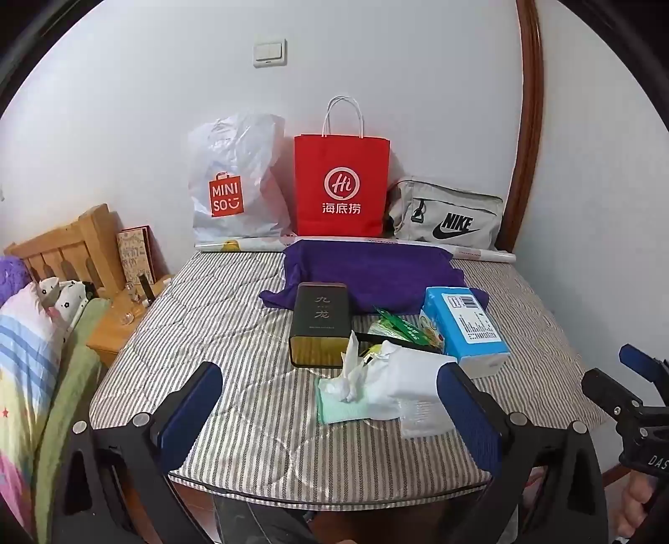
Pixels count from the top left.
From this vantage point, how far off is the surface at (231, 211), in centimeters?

Roughly 55.3 centimeters from the viewpoint.

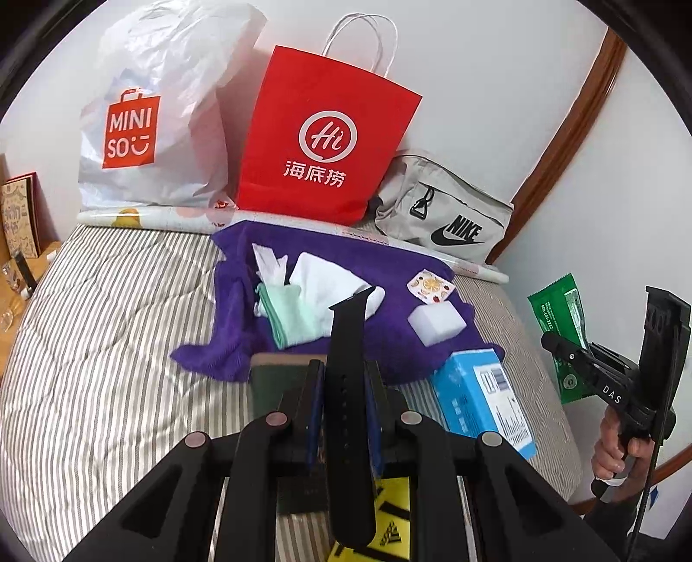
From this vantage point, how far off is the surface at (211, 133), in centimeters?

Roughly 27.5 centimeters from the viewpoint.

